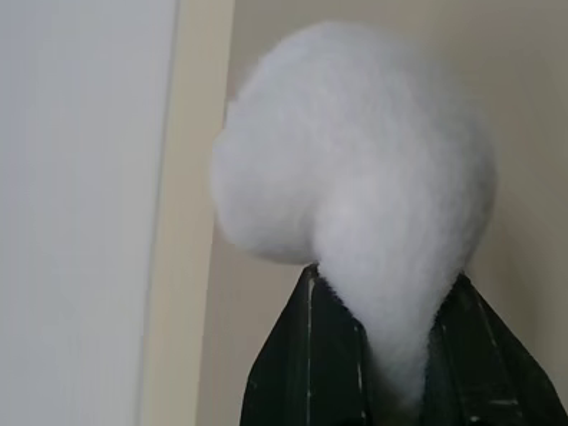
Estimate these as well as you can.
Along the viewing direction, how far away is the point at <455, 164> in cm? Number only. 6.8
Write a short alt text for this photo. A fluffy white object pinched between two dark gripper fingers in front of a beige and pale grey background.
What is the depth value of the point at <369, 301> in cm? Number only. 6.8
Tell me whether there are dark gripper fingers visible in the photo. Yes, two dark gripper fingers are visible at the bottom.
Find the distance between the white fluffy ball located at <356, 162> and the camera. Report lengths in cm. Number only. 7.1
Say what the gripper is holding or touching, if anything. The gripper is holding a soft, fluffy white object between its fingers.
